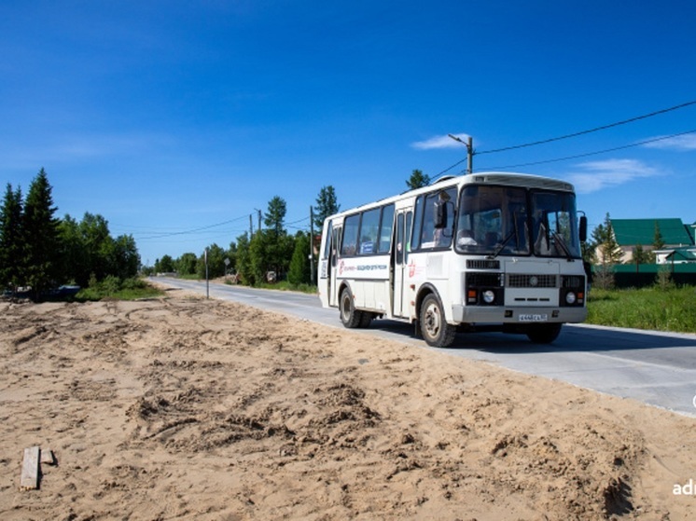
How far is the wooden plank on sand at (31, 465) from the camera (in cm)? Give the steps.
Endpoints: (31, 446), (29, 490)
Physical span ≈ 32.5 cm
Span in pixels = sqrt((31 - 29)^2 + (490 - 446)^2) = 44 px
Focal length ≈ 610 px
Distance = focal length * physical span / span in pixels = 610 * 32.5 / 44 = 450.6 cm
